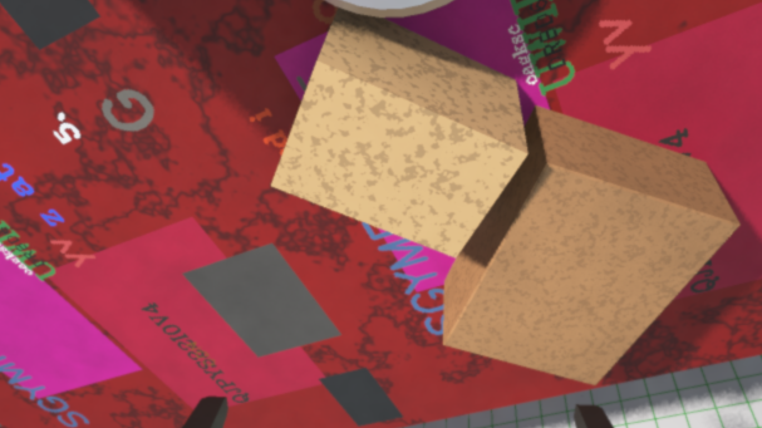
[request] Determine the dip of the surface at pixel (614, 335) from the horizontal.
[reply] 0°
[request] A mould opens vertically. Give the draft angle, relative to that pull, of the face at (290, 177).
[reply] 90°
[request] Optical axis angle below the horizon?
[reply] 52°
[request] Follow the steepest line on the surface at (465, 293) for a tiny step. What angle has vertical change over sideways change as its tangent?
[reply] 89°
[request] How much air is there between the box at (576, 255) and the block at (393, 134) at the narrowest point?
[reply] 1.2 centimeters
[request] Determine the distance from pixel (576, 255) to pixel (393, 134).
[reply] 9.3 centimeters
